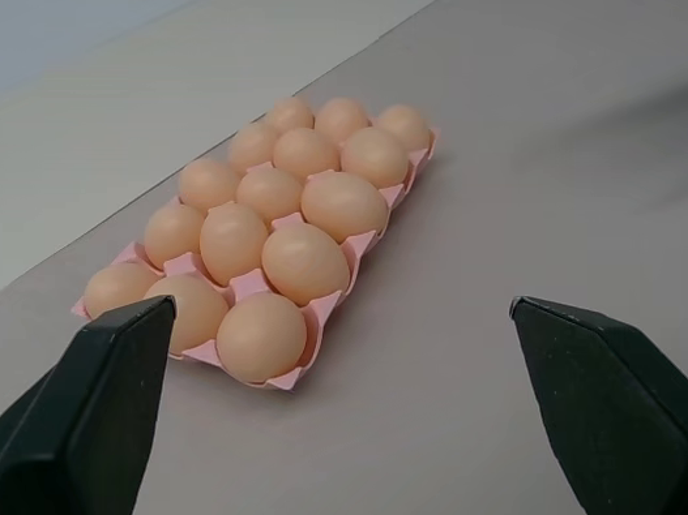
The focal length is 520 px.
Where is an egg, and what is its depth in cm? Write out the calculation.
Position in the image: (261, 337)
Opposite edges: (219, 358), (302, 317)
Apparent size = √((302 − 219)² + (358 − 317)²) = 93 px
Real size ≈ 4.1 cm
Distance = focal length × real size ÷ apparent size = 520 × 4.1 ÷ 93 = 22.9 cm
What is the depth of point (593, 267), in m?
0.266
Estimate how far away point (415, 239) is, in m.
0.308
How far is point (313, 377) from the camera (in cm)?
24.9
